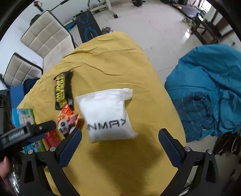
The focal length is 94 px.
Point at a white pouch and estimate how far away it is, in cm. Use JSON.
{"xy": [108, 115], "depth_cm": 16.9}
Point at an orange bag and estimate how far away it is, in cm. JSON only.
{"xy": [67, 119], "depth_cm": 19.4}
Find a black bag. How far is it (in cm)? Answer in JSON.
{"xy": [63, 90], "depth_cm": 22.5}
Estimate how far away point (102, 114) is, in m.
0.17
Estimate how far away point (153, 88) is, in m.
0.20
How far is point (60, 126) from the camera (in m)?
0.18
